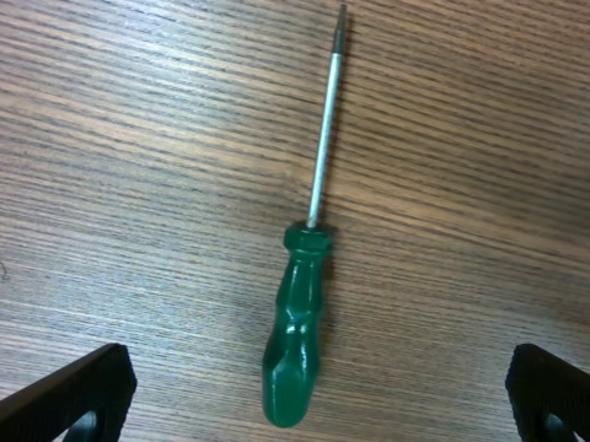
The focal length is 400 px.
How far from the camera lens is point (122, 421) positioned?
9.4cm

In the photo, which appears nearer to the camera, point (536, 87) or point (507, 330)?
point (536, 87)

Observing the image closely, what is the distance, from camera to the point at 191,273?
0.144 metres

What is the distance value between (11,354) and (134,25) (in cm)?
13.1

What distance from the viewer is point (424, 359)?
14.6cm

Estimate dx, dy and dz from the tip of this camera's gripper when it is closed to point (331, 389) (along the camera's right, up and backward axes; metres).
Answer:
(0.008, -0.031, -0.058)

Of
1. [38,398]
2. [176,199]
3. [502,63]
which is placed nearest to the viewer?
[38,398]

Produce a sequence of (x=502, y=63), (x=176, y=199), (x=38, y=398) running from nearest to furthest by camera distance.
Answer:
(x=38, y=398) < (x=502, y=63) < (x=176, y=199)

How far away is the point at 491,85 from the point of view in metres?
0.119

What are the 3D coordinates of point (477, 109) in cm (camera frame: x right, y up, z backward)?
(5.7, 3.5, -12.1)

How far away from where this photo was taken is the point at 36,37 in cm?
12.8

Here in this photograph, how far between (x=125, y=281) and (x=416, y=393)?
116mm

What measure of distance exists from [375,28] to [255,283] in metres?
0.092

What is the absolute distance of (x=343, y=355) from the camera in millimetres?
148

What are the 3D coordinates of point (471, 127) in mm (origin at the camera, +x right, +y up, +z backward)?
(56, 30, -123)

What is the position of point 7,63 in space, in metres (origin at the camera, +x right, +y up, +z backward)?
(-0.089, 0.049, -0.130)

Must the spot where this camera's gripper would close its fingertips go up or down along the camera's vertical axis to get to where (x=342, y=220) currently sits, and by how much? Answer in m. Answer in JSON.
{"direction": "up", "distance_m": 0.034}

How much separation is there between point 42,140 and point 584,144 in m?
0.176

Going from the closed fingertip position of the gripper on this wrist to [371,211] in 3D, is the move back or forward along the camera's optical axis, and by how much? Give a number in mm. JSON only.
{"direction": "forward", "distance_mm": 38}

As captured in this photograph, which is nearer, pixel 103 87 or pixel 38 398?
pixel 38 398

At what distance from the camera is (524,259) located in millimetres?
133

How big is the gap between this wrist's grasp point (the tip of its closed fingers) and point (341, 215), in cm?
5.4

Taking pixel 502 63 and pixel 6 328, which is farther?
pixel 6 328

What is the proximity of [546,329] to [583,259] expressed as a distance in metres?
0.029

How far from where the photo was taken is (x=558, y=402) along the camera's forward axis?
0.072 meters

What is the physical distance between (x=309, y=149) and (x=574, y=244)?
97 millimetres

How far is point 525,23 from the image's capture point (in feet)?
0.373
